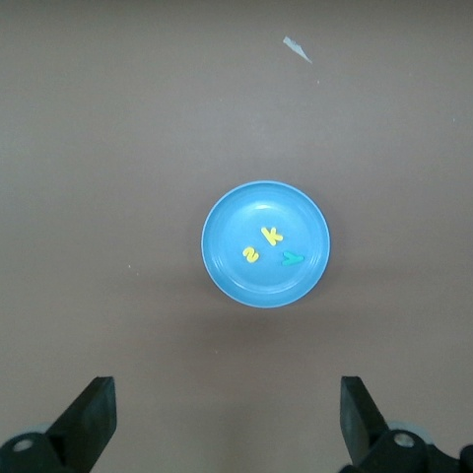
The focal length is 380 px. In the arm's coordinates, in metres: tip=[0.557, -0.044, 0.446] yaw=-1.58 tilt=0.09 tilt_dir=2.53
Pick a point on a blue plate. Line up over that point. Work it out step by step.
Blue plate: pixel (264, 232)
Where the gripper would land: (261, 233)
Gap right in the picture ≈ 0.004 m
Gap up in the picture ≈ 0.002 m
Picture right, in the arm's axes = (cos(yaw), sin(yaw)) = (cos(-1.58), sin(-1.58)) = (-0.009, -1.000)
Picture up, in the arm's axes = (-sin(yaw), cos(yaw)) = (1.000, -0.009)
Move = gap right × picture right + gap up × picture up = 0.004 × (-0.009, -1.000) + 0.002 × (1.000, -0.009) = (0.002, -0.004) m
Target = tip + move = (0.557, -0.044) + (0.002, -0.004) = (0.559, -0.048) m
Length of the move = √(0.002² + (-0.004)²) = 0.004 m
Lined up to begin with (within 0.02 m)? 0.004 < 0.02, so yes
